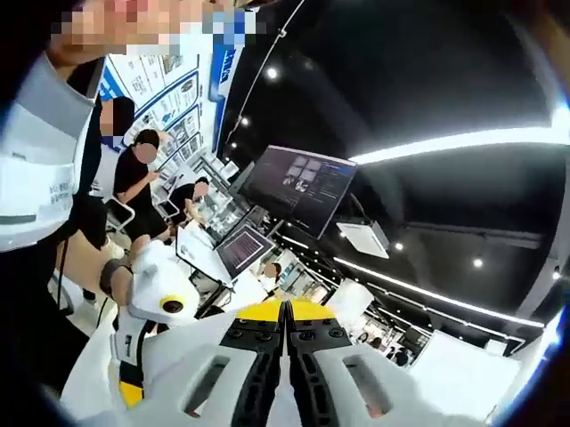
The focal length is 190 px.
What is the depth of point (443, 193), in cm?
170.5
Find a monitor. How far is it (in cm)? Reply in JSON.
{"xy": [299, 186], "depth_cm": 83.5}
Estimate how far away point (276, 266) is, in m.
2.881
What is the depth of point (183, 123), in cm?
216.3
